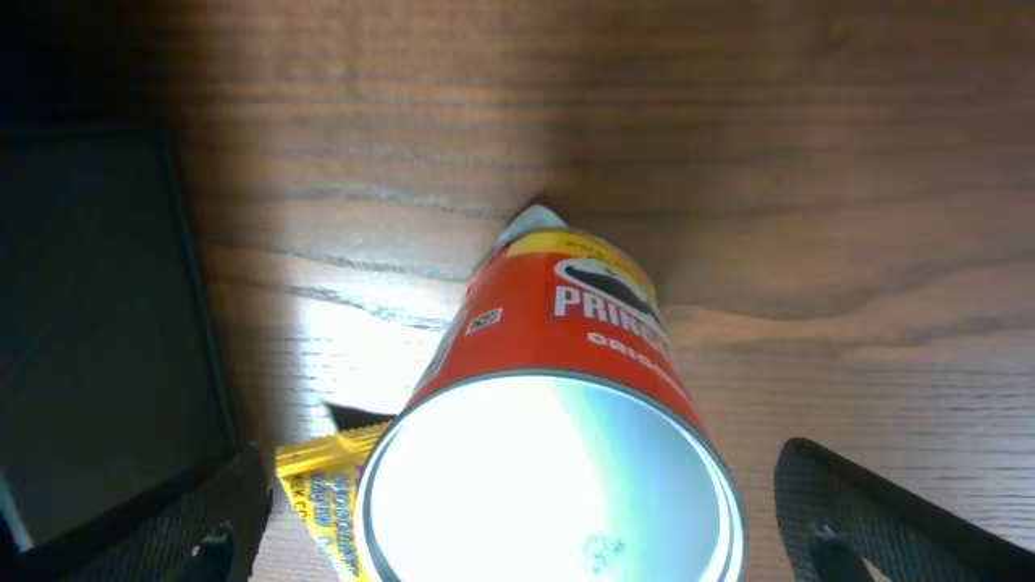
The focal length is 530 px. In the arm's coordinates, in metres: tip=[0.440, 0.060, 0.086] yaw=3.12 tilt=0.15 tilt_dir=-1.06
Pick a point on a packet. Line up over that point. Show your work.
Packet: pixel (321, 461)
Spot straight below the gripper: (535, 307)
Error right in the image ≈ -0.078 m
Error up in the image ≈ -0.058 m
Image right, in the arm's axes = (cos(yaw), sin(yaw)) = (cos(3.12), sin(3.12)) = (-1.000, 0.022)
Image up, in the arm's axes = (-sin(yaw), cos(yaw)) = (-0.022, -1.000)
Move = error right × image right + error up × image up = -0.078 × (-1.000, 0.022) + (-0.058) × (-0.022, -1.000) = (0.079, 0.056) m
Target = tip + move = (0.440, 0.060) + (0.079, 0.056) = (0.519, 0.116) m
Distance to move = √(0.079² + 0.056²) = 0.097 m
Lined up before moving (within 0.02 m)? 0.097 ≥ 0.02, so no
